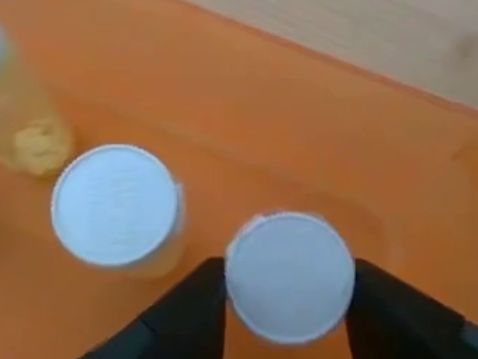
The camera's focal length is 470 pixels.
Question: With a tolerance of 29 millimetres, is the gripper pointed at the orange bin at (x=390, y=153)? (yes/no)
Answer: No.

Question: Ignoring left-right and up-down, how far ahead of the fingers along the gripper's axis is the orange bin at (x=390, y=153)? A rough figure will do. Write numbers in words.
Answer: Sixty-four millimetres.

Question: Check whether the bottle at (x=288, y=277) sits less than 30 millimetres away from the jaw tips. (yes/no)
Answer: Yes.

